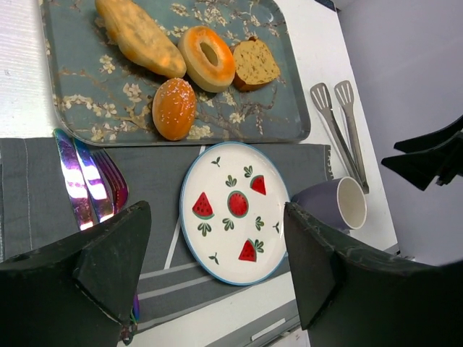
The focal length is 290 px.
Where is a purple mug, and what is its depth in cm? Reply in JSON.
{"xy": [336, 202], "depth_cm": 41.7}
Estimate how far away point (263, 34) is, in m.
0.559
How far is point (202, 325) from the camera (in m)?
0.358
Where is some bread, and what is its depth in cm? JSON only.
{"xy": [140, 40], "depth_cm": 34.0}
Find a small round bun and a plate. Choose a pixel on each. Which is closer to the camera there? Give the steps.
Small round bun: pixel (174, 101), depth ≈ 34.6 cm
Plate: pixel (234, 195), depth ≈ 42.2 cm
Comparison: 34.6 < 42.2
Closer to the camera: small round bun
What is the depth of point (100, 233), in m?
0.097
